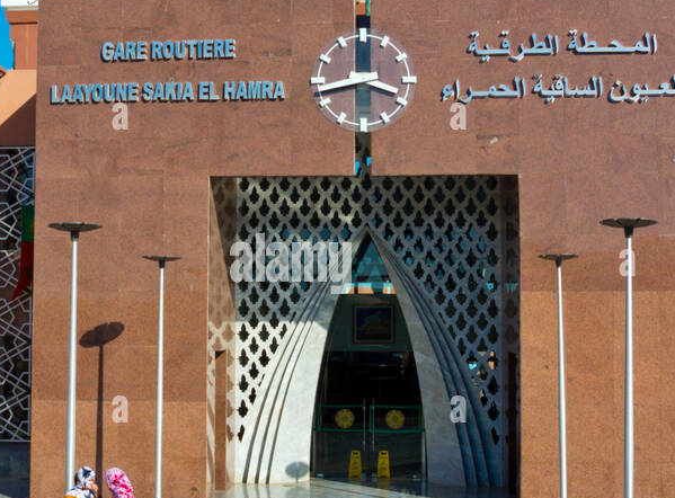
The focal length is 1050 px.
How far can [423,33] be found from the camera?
17.7 m

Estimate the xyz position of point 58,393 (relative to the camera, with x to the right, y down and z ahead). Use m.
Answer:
(-4.74, 2.45, 17.43)

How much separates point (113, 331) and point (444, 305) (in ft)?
20.7

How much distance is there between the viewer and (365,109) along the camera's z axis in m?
17.6

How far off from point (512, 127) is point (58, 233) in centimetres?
785

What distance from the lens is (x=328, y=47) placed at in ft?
57.9

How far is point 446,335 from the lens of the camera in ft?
65.3

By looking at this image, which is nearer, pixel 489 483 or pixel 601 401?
pixel 601 401

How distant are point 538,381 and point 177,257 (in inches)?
243

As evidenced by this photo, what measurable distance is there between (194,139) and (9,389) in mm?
7033

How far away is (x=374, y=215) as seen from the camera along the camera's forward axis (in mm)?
19883

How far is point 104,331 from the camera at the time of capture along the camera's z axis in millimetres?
17505

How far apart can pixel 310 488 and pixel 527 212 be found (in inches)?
260

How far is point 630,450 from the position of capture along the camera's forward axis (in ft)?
37.6

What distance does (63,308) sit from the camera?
57.4ft

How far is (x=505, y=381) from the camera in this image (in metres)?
19.5

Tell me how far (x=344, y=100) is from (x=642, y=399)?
689cm

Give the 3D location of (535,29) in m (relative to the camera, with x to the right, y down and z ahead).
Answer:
(3.26, -3.60, 17.70)

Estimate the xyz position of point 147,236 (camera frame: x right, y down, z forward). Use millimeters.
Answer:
(-3228, -216, 17627)
